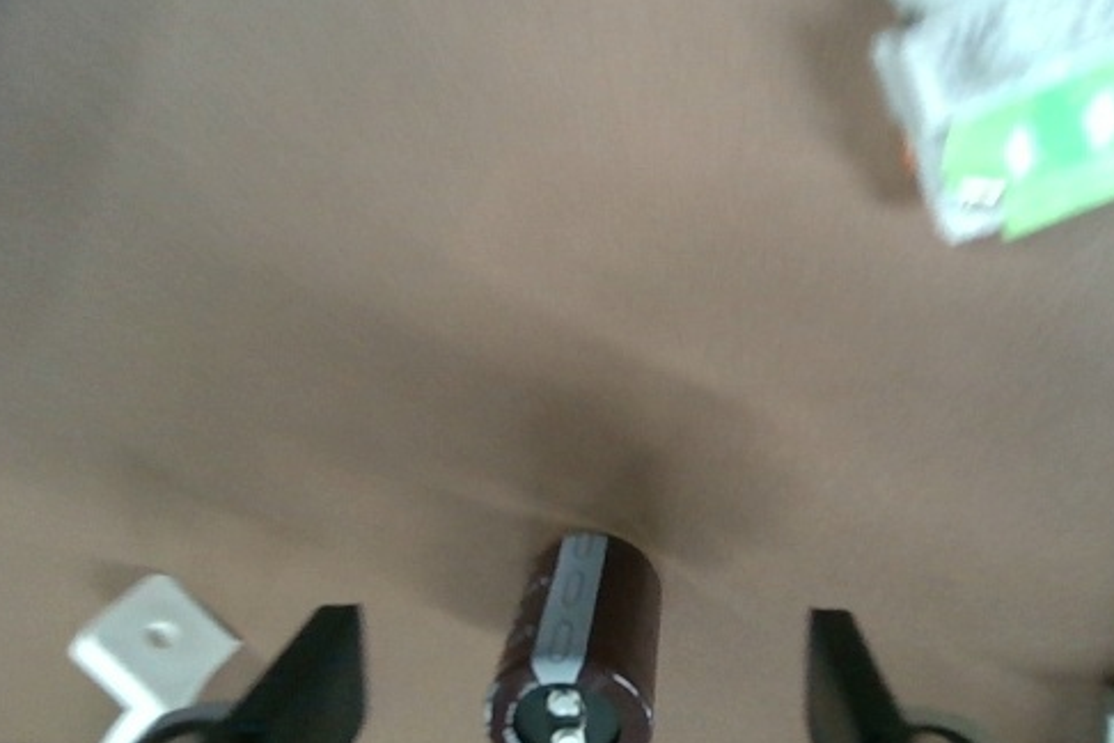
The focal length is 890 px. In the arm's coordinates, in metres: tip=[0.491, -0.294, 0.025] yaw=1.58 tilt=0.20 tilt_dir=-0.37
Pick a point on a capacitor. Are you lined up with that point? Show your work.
Capacitor: pixel (569, 705)
Going straight down, the gripper lands at: (584, 671)
Error right in the image ≈ -0.001 m
Error up in the image ≈ 0.001 m
Image right, in the arm's axes = (cos(yaw), sin(yaw)) = (cos(1.58), sin(1.58)) = (-0.009, 1.000)
Image up, in the arm's axes = (-sin(yaw), cos(yaw)) = (-1.000, -0.009)
Move = error right · image right + error up · image up = -0.001 · (-0.009, 1.000) + 0.001 · (-1.000, -0.009) = (-0.001, -0.001) m
Goal = tip + move = (0.491, -0.294) + (-0.001, -0.001) = (0.490, -0.295) m
Distance to move = √((-0.001)² + (-0.001)²) = 0.001 m
Lined up (within 0.02 m)? 0.001 < 0.02, so yes
